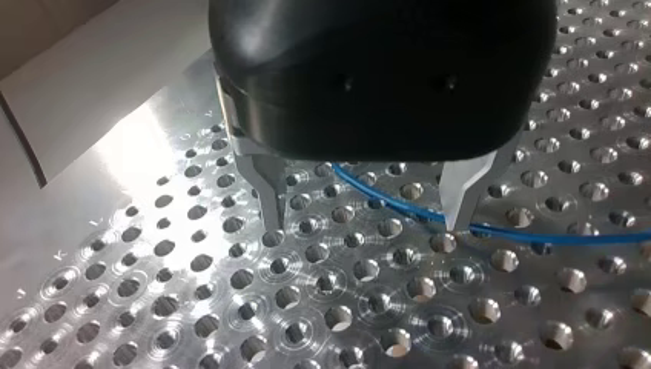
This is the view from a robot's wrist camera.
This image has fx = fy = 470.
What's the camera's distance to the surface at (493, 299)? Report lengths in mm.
144mm
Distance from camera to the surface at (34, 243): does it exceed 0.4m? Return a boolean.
False
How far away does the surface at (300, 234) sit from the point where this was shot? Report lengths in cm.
17.8cm
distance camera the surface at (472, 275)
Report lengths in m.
0.152m
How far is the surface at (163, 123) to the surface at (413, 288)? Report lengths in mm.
168mm
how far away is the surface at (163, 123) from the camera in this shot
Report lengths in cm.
25.2cm
